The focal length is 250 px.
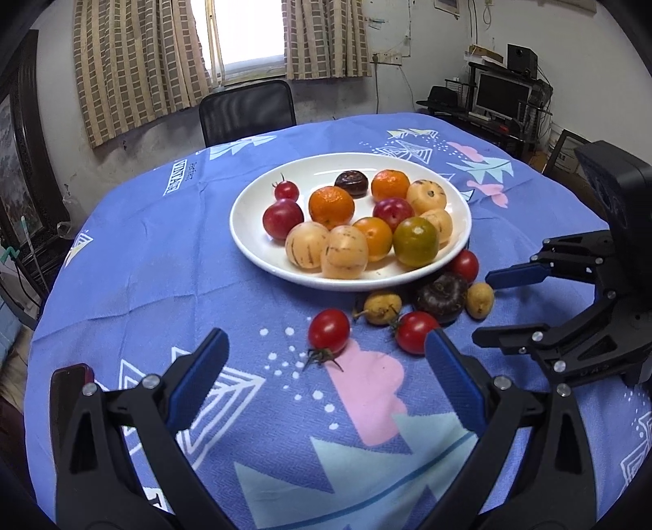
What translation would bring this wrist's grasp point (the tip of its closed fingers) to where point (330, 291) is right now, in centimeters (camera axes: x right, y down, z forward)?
(0.4, -0.8, 7.6)

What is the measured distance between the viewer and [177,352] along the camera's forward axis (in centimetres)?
16.6

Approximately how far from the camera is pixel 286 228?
0.750 ft

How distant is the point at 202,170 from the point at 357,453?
499 millimetres

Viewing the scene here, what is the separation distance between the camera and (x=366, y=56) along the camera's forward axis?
1.002 m

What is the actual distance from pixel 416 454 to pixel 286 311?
0.142m

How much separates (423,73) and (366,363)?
1818 millimetres

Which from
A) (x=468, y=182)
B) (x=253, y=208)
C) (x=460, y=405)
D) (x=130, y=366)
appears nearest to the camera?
(x=460, y=405)

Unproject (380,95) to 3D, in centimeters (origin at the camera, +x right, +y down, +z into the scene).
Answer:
(33.6, -101.5, 128.4)

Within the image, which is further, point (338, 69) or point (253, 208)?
point (338, 69)

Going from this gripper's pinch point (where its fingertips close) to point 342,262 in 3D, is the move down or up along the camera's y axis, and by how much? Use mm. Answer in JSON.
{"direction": "up", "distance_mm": 32}

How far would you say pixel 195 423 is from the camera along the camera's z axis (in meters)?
0.124

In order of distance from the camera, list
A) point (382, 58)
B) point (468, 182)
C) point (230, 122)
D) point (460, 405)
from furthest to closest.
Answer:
point (382, 58)
point (230, 122)
point (468, 182)
point (460, 405)

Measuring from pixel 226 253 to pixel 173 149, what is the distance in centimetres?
120.0

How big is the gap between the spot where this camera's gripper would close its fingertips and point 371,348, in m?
0.057

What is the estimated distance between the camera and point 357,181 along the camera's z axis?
295 mm

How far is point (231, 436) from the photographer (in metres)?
0.121

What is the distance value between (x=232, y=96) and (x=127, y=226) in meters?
0.881

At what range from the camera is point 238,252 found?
24.9 cm

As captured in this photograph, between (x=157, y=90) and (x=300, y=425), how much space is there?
129.2 cm

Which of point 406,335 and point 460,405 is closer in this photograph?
point 460,405

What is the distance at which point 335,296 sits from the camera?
20.3 cm

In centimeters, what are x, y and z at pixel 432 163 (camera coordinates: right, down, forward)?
(18.9, -17.0, 39.4)

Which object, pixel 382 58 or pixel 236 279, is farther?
pixel 382 58

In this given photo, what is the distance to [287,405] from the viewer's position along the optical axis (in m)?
0.140

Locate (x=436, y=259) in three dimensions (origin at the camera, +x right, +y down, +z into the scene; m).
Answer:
(0.094, 0.001, 0.199)

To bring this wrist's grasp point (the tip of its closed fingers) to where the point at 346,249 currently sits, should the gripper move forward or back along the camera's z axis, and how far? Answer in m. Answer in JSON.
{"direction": "forward", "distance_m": 0.035}
